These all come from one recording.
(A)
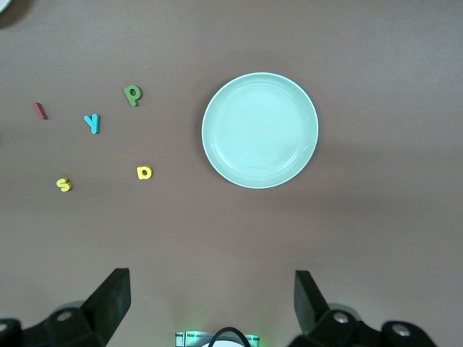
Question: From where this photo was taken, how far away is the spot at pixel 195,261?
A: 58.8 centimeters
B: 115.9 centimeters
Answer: A

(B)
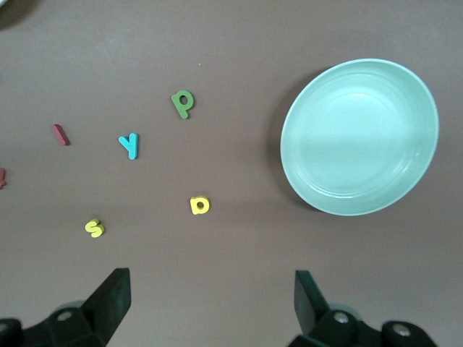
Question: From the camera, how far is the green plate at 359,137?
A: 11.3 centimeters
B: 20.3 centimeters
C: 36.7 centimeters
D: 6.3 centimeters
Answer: C

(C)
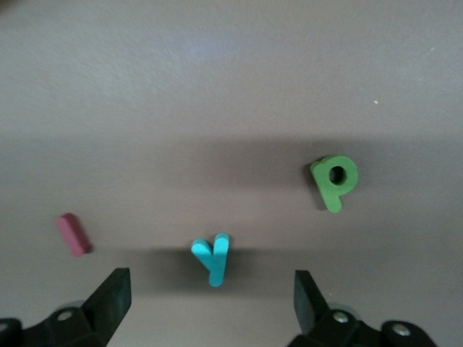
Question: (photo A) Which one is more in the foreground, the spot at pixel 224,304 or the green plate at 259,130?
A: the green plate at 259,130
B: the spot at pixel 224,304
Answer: A

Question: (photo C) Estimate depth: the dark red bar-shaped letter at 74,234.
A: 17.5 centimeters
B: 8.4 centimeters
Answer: A

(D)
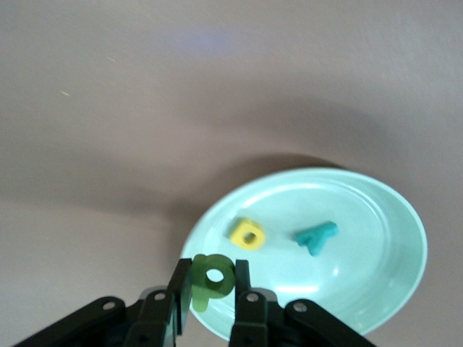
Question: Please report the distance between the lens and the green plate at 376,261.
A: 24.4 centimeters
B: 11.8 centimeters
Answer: A

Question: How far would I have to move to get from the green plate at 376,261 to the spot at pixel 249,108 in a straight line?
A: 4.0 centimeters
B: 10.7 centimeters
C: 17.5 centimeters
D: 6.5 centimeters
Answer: C

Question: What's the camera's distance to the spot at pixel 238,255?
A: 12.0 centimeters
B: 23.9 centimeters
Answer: B

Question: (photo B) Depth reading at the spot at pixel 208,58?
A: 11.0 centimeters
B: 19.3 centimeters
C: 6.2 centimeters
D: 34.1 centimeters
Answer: D

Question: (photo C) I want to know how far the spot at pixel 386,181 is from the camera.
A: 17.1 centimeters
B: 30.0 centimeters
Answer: A

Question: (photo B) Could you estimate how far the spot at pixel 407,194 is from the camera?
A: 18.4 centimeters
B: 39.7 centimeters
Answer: B

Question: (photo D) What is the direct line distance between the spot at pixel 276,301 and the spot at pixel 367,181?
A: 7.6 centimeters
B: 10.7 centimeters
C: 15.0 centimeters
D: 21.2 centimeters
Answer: B

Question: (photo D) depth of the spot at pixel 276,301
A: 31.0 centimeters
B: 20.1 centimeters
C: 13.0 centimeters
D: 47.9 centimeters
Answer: C

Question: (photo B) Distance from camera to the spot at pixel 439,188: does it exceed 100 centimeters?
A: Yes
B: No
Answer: B

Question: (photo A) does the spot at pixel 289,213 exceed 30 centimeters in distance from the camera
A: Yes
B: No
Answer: A

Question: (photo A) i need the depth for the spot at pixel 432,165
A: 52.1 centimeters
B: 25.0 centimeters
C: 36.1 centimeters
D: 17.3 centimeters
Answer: A

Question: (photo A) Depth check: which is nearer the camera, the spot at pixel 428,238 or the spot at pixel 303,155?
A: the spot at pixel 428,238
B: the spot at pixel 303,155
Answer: B

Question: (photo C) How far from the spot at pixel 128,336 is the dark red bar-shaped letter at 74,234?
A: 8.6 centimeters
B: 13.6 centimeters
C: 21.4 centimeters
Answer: A

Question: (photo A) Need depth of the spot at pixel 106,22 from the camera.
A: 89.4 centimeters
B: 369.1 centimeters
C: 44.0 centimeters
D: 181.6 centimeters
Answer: C

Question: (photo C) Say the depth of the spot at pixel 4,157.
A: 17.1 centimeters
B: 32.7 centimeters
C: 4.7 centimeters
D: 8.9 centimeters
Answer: A

